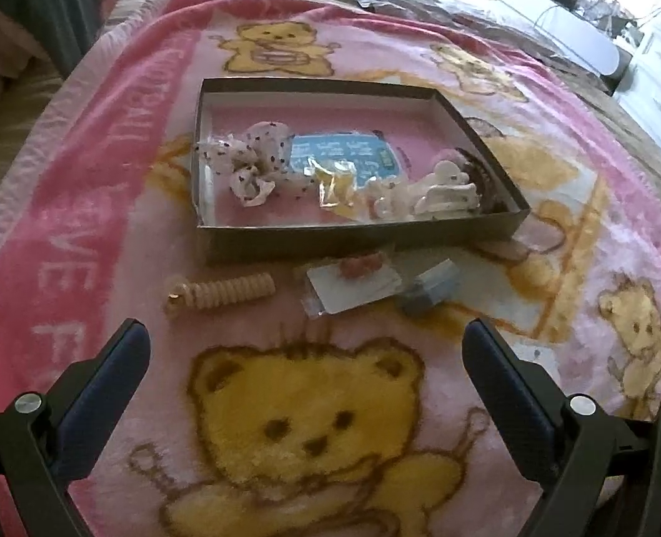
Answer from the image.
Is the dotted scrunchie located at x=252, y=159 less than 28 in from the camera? Yes.
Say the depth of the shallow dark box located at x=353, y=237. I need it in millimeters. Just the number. 287
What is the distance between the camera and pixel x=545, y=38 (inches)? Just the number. 40.1
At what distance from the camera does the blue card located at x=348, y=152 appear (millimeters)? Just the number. 384
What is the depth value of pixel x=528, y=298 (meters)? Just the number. 0.317
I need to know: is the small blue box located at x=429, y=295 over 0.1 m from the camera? Yes.
